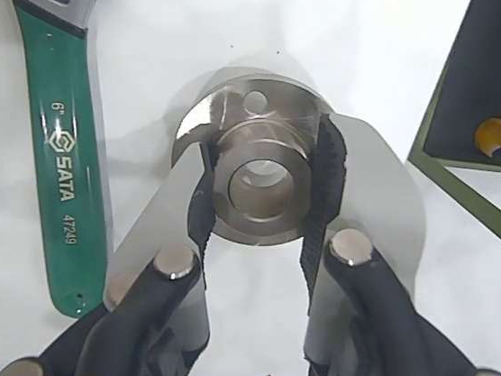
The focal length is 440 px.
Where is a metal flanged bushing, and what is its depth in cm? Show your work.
Position in the image: (258, 122)
Edge pixels: (227, 238), (264, 73)
Size in pixels = sqrt((264 - 227)**2 + (238 - 73)**2) = 169 px
Actual size ~ 5.1 cm
Distance = focal length * actual size / size in pixels = 440 * 5.1 / 169 = 13.3 cm
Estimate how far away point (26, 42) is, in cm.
12.6
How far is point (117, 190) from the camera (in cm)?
15.3
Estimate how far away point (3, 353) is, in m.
0.174
